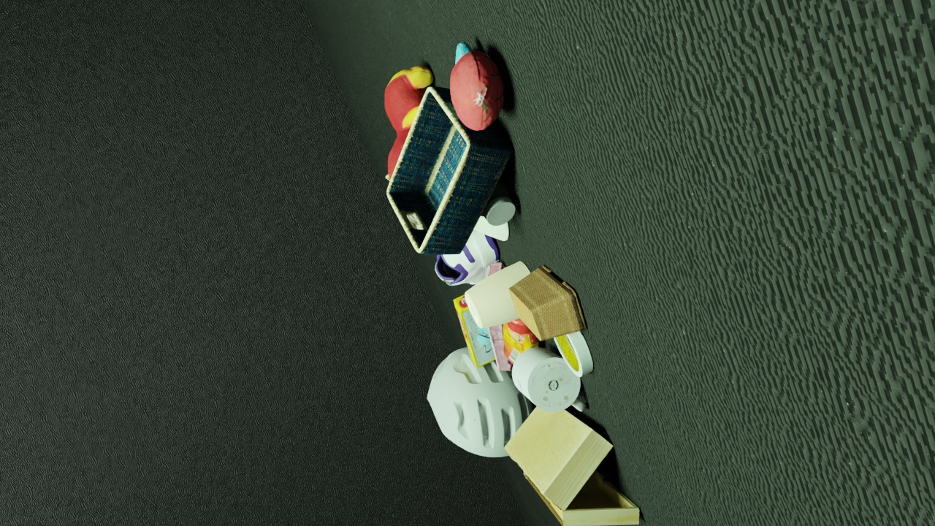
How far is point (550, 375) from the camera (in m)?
1.018
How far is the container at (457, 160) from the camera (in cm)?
91.7
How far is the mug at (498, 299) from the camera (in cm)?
107.6
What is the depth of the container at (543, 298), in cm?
90.2
